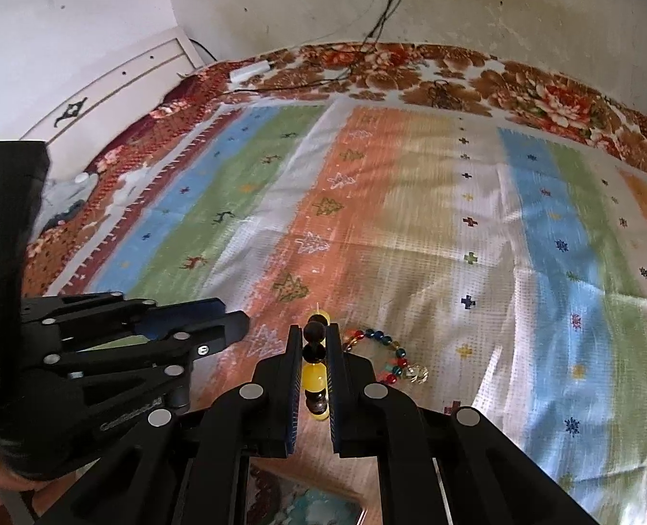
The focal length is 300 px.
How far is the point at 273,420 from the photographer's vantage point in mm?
68

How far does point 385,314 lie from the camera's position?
28.8cm

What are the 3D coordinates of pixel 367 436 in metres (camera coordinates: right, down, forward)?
(0.011, 0.044, 0.064)

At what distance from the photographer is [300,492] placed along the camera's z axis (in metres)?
0.182

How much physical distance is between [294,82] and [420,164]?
21.12 inches

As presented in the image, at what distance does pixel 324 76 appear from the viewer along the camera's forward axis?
73.0cm

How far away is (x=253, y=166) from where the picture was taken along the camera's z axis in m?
0.491

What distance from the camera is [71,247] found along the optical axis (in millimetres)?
431

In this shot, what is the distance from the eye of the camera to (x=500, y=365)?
229 mm

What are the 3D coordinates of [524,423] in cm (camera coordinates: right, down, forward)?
(18.2, 14.4, 19.1)

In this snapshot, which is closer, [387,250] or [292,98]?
[387,250]

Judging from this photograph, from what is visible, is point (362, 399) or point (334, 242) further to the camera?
point (334, 242)

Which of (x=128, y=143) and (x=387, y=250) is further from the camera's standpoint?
(x=128, y=143)

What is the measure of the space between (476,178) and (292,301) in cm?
32.9

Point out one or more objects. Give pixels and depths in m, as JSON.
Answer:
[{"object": "white adapter", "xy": [249, 70], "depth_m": 0.836}]

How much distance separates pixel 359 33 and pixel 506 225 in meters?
0.824

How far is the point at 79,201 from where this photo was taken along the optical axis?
1.699 feet

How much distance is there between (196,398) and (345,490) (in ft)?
0.534
